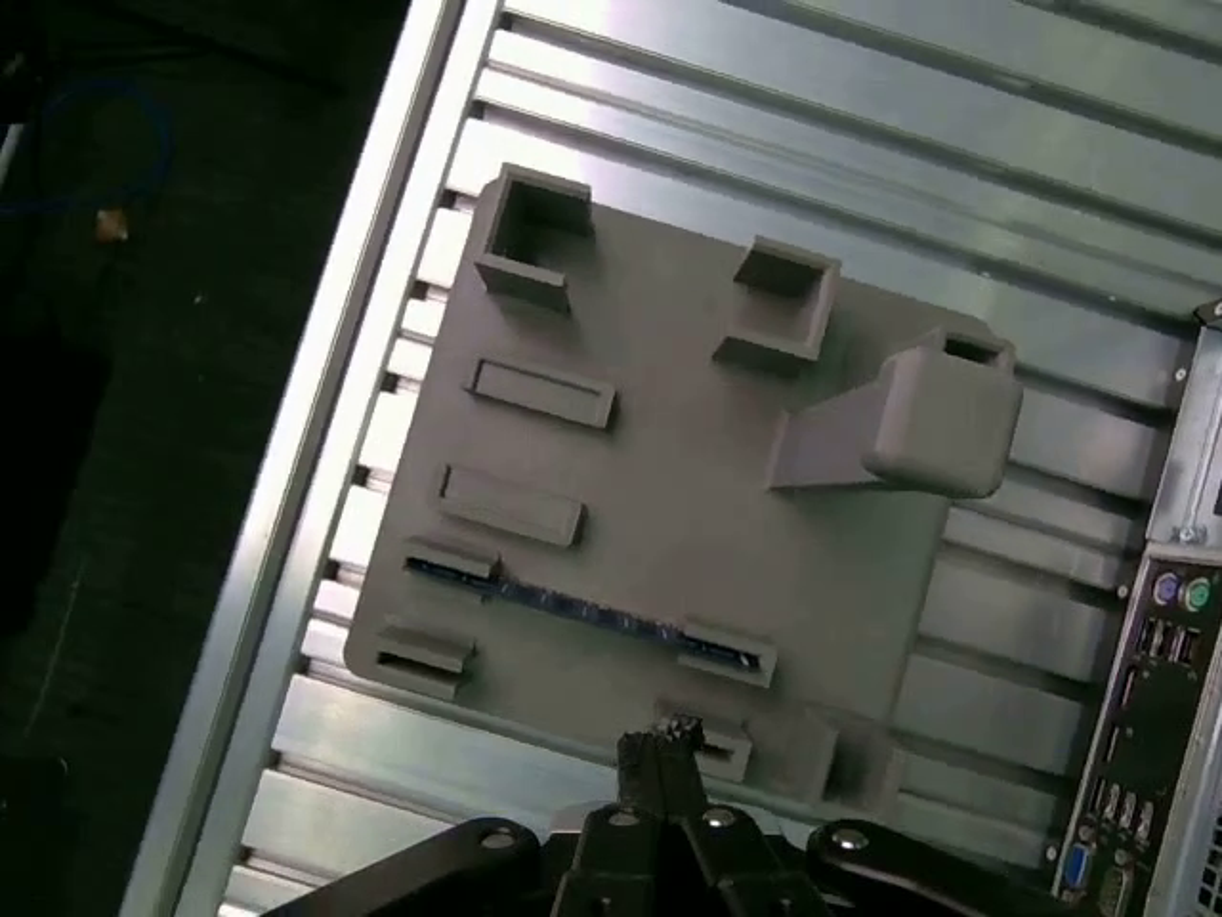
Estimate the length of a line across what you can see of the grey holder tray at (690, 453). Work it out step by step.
Real size: about 21.5 cm
Opposite edges: (415, 418), (929, 572)
Size in the image = sqrt((929 - 415)^2 + (572 - 418)^2) = 537 px
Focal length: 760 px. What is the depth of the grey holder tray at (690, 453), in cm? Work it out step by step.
Distance from the camera = focal length * real size / size in the image = 760 * 21.5 / 537 = 30.4 cm
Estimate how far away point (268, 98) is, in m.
1.15
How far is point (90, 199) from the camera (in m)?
1.14
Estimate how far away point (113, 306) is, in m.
1.13
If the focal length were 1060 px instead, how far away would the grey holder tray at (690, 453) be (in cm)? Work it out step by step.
Distance from the camera = focal length * real size / size in the image = 1060 * 21.5 / 537 = 42.4 cm
